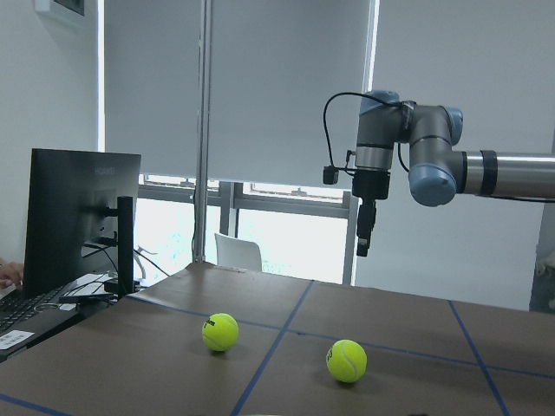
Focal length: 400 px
I'm about to grab the ball at (345, 359). How wide is it?

Around 65mm across.

